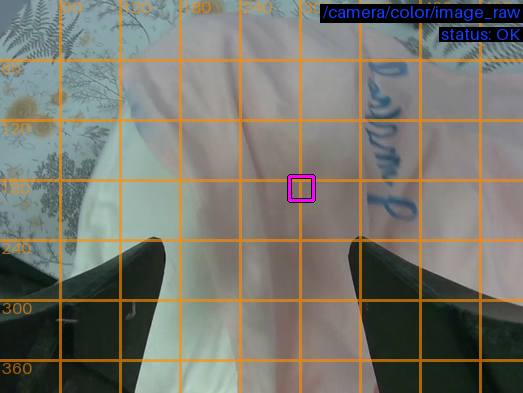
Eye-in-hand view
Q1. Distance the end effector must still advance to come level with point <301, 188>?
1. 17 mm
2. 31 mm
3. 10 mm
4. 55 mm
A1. 4

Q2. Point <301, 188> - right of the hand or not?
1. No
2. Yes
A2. 2

